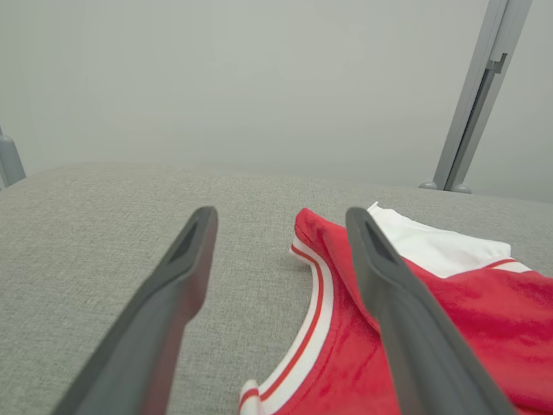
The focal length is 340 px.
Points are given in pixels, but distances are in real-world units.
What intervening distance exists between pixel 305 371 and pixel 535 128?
0.69m

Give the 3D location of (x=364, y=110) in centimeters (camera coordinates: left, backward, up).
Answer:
(-17.2, -64.8, 19.0)

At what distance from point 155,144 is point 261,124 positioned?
0.825 feet

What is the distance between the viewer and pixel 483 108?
61.6cm

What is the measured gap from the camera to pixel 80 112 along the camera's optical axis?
0.75 meters

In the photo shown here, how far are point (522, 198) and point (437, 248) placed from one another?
23.26 inches

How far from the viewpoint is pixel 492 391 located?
2.13 inches

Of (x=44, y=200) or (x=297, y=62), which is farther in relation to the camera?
(x=297, y=62)

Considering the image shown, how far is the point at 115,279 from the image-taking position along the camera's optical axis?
0.827ft

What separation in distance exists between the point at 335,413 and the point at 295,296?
8.7cm

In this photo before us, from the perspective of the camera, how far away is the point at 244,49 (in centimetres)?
62.4

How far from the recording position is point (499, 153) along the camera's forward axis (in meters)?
0.66

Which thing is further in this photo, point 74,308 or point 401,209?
point 401,209

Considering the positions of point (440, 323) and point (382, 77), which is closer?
point (440, 323)

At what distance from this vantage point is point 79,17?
0.64 meters

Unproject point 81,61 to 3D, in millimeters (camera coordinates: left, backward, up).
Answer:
(400, -686, 300)

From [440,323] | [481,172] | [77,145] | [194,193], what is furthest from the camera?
[77,145]

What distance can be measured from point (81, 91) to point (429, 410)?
2.787 ft

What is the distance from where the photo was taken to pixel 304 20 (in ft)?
1.91

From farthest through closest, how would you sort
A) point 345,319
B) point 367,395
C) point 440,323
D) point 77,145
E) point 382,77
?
point 77,145, point 382,77, point 345,319, point 367,395, point 440,323

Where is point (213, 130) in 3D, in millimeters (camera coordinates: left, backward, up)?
(134, -723, 164)

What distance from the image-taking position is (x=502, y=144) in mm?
644

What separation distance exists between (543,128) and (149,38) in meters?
0.78
